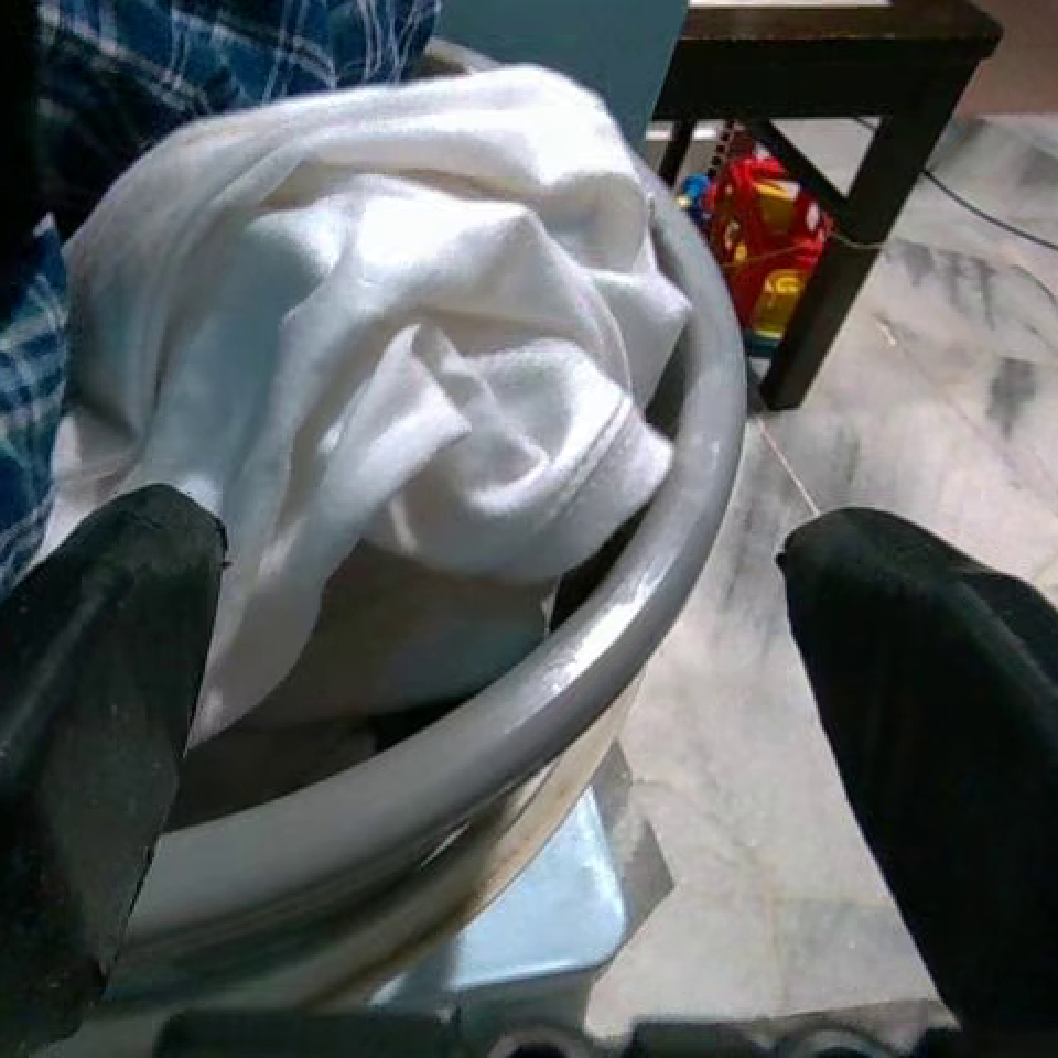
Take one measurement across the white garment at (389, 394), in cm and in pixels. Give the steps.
Actual span: about 13.0 cm
Edges: (74, 452), (677, 343)
Span in the image = sqrt((677 - 74)^2 + (452 - 343)^2) = 613 px
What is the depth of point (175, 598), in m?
0.086
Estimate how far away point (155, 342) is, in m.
0.151
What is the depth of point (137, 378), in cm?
15.6
